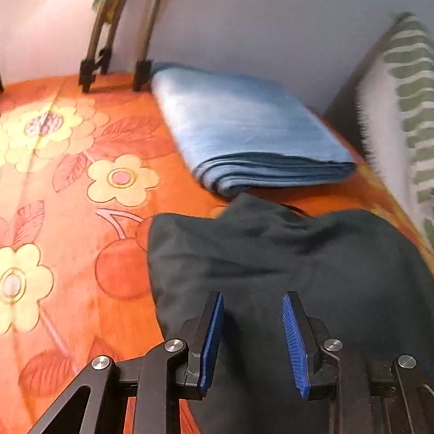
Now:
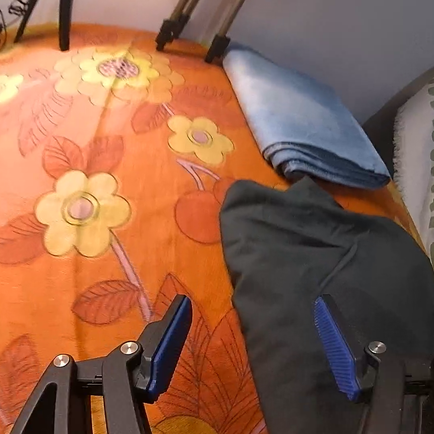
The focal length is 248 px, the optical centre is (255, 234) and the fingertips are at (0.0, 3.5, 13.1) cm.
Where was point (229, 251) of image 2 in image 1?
[160, 298]
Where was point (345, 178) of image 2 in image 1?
[302, 178]
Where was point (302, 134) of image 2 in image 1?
[237, 142]
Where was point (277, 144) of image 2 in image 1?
[206, 162]
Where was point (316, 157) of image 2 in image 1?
[258, 165]
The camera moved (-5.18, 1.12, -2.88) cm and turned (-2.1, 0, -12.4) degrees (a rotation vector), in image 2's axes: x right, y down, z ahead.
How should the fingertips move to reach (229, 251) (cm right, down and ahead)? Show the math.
Match in image 1: (160, 298)
Lens distortion: too large to triangulate
Depth by eye: about 16.7 cm
Right of the camera = (x - centre x) * depth / focal length = (229 - 255) * 16.7 / 248 = -1.8 cm
Down from the camera = (y - centre y) * depth / focal length = (251 - 234) * 16.7 / 248 = 1.1 cm
Offset = (right, down, depth) - fingertips = (-1.8, 1.1, 16.7) - (0.0, 3.5, 13.1) = (-1.8, -2.4, 3.6) cm
Would the fingertips close on that exact spot? no
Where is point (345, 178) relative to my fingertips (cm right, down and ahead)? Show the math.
Match in image 1: (302, 178)
Lens distortion: too large to triangulate
Depth by eye: about 30.4 cm
Right of the camera: about 11.9 cm
Down from the camera: about -7.3 cm
Offset = (right, down, depth) - fingertips = (11.9, -7.3, 30.4) - (0.0, 3.5, 13.1) = (11.9, -10.8, 17.3) cm
Would the fingertips close on that exact spot? no
